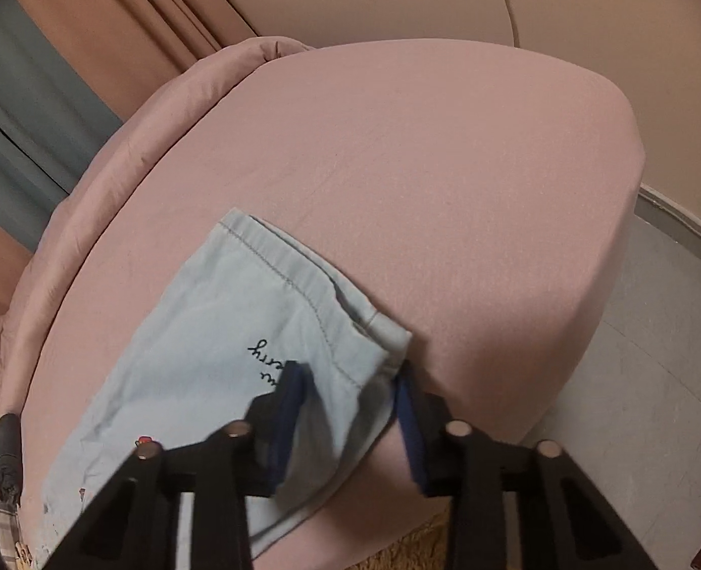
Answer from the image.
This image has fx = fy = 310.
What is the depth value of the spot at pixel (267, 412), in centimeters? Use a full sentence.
From where the picture was taken, the spot at pixel (267, 412) is about 8.2 centimeters away.
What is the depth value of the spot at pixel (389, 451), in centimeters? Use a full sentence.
From where the picture was taken, the spot at pixel (389, 451) is about 9.5 centimeters away.
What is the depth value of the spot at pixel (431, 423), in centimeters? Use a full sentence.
From where the picture was taken, the spot at pixel (431, 423) is about 7.5 centimeters away.
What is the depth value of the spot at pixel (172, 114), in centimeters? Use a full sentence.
From where the picture was taken, the spot at pixel (172, 114) is about 49.3 centimeters away.
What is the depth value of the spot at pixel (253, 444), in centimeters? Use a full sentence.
From where the picture was taken, the spot at pixel (253, 444) is about 6.9 centimeters away.
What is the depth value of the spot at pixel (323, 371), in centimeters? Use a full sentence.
From where the picture was taken, the spot at pixel (323, 371) is about 11.0 centimeters away.
